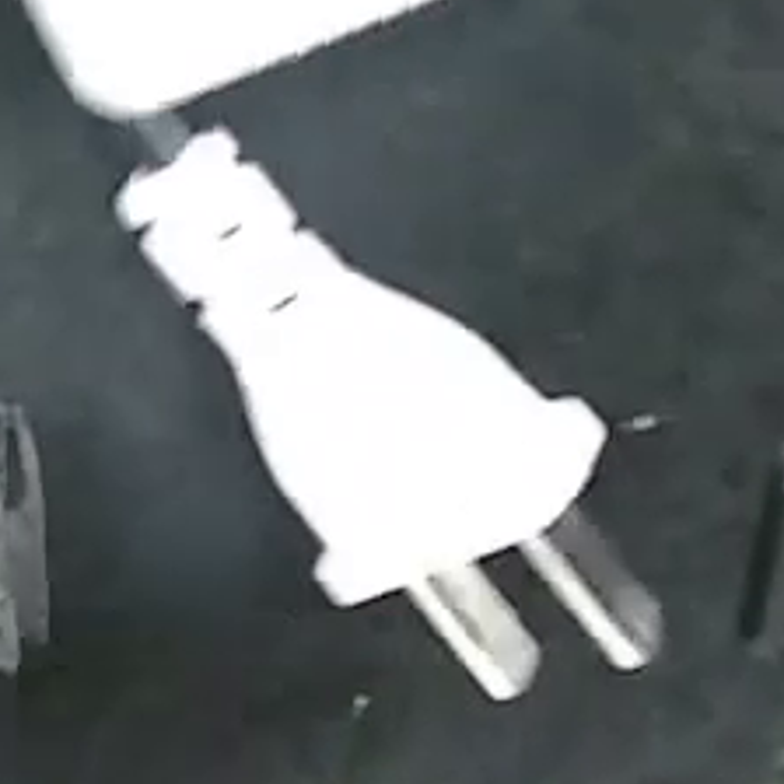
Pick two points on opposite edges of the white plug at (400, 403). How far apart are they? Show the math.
True size ~ 2.1 cm
Opposite edges: (309, 526), (458, 327)
Size in pixels = sqrt((458 - 309)**2 + (526 - 327)**2) = 249 px
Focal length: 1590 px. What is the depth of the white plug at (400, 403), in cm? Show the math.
Distance = focal length * true size / size in pixels = 1590 * 2.1 / 249 = 13.4 cm
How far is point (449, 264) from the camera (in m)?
0.123
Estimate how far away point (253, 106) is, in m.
0.117
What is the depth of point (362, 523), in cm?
12.8
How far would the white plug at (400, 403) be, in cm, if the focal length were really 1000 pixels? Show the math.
Distance = focal length * true size / size in pixels = 1000 * 2.1 / 249 = 8.4 cm
